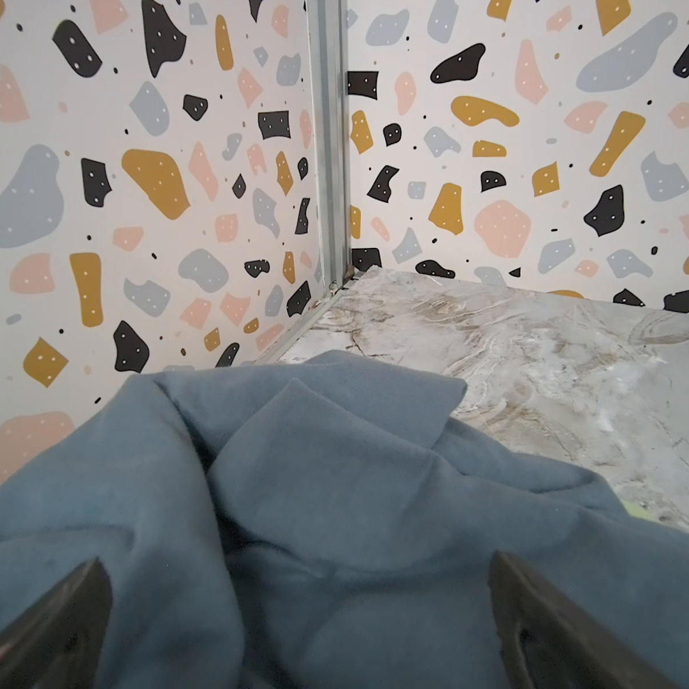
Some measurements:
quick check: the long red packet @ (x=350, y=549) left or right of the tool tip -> not in this picture
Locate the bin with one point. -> not in the image
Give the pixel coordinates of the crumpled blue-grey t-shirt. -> (x=351, y=477)
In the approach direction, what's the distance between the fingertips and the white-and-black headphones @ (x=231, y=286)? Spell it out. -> not visible
